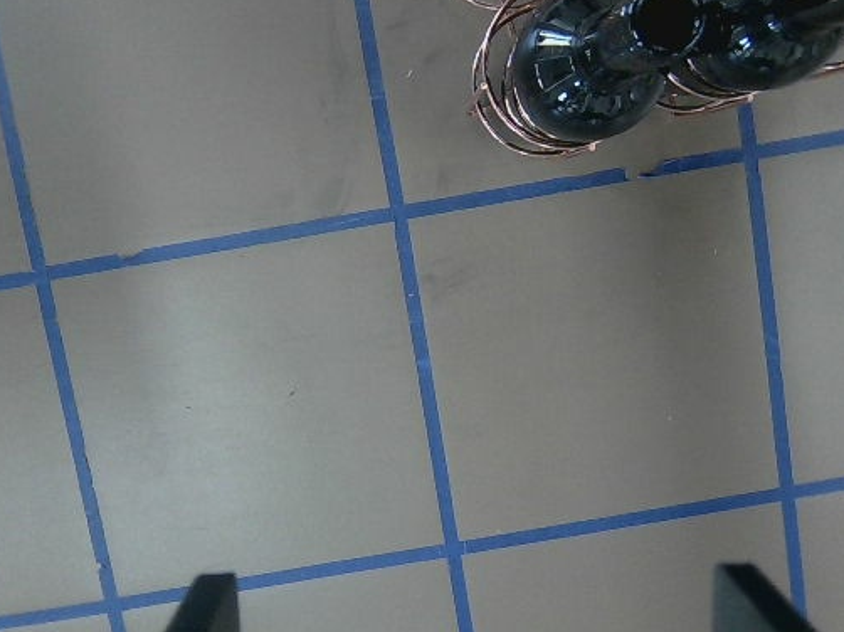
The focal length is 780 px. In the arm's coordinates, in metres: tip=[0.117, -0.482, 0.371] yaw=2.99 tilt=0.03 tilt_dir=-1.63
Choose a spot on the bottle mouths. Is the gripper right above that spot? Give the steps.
Bottle mouths: pixel (666, 17)
Going straight down, the gripper lands at: (433, 349)
Error right in the image ≈ 0.075 m
Error up in the image ≈ 0.145 m
Image right, in the arm's axes = (cos(yaw), sin(yaw)) = (cos(2.99), sin(2.99)) = (-0.989, 0.151)
Image up, in the arm's axes = (-sin(yaw), cos(yaw)) = (-0.151, -0.989)
Move = error right × image right + error up × image up = 0.075 × (-0.989, 0.151) + 0.145 × (-0.151, -0.989) = (-0.096, -0.132) m
New position = tip + move = (0.117, -0.482) + (-0.096, -0.132) = (0.021, -0.614) m
Distance to move = √((-0.096)² + (-0.132)²) = 0.163 m
Lined up (within 0.02 m)? 0.163 ≥ 0.02, so no
